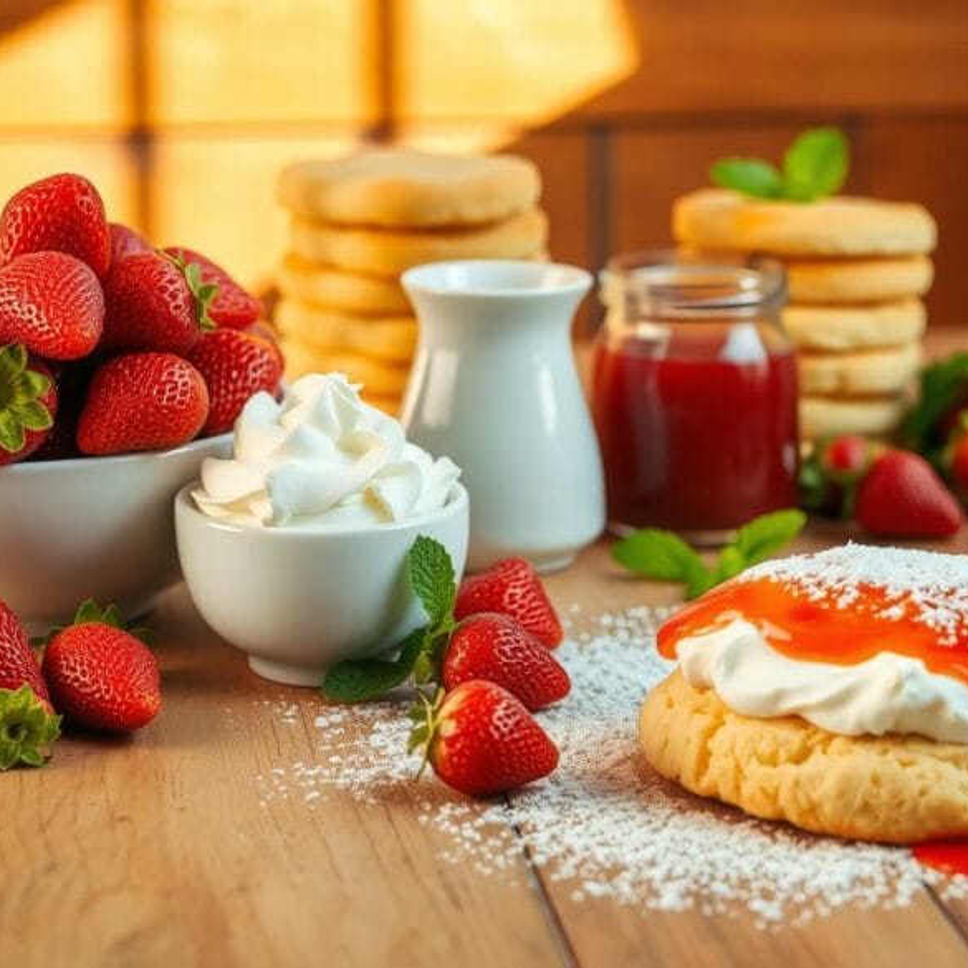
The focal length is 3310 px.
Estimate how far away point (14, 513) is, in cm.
90.5
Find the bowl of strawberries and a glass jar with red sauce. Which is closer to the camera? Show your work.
Bowl of strawberries: pixel (5, 404), depth ≈ 88.4 cm
Glass jar with red sauce: pixel (697, 394), depth ≈ 104.0 cm
Depths: 88.4 < 104.0
Answer: bowl of strawberries
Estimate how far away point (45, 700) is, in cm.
85.1
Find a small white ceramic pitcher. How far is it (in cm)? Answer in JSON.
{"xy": [507, 404], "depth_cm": 100.8}
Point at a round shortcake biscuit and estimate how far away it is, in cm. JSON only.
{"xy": [861, 773], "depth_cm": 79.3}
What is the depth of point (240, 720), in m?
0.878
